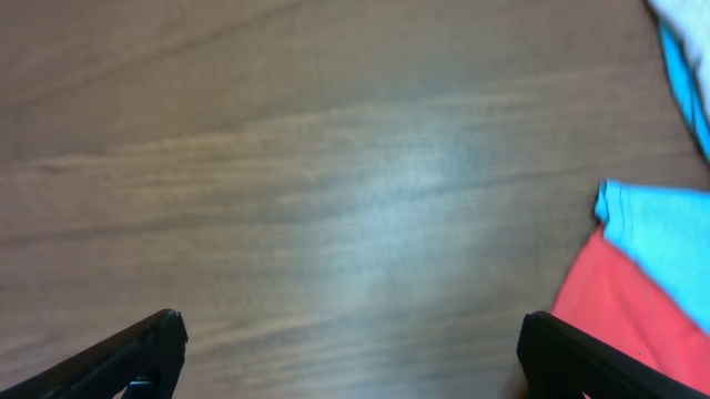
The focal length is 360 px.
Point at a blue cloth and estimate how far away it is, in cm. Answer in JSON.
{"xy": [681, 77], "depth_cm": 24.7}
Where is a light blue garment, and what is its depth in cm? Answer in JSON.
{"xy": [655, 217], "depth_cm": 23.2}
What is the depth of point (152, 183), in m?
0.321
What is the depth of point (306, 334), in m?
0.273
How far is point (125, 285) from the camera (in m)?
0.309
